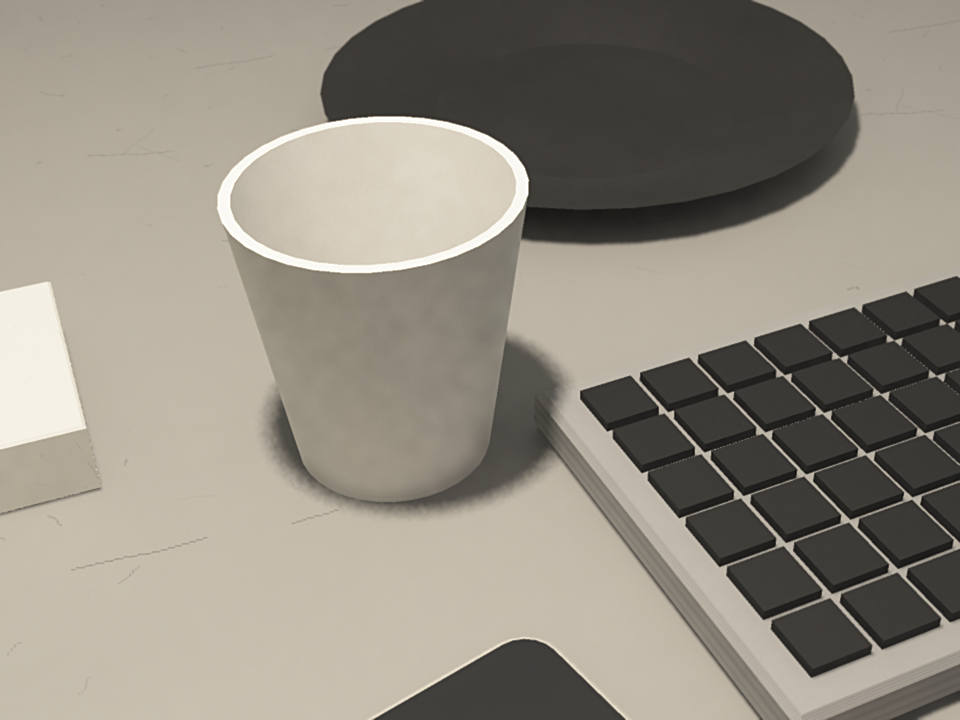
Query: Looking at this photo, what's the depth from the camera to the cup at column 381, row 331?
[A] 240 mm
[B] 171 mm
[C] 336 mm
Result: C
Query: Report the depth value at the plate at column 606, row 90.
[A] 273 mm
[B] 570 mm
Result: B
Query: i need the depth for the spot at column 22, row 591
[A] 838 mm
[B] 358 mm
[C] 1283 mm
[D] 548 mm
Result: B
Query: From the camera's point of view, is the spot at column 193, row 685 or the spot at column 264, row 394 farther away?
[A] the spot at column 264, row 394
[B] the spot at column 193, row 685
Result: A
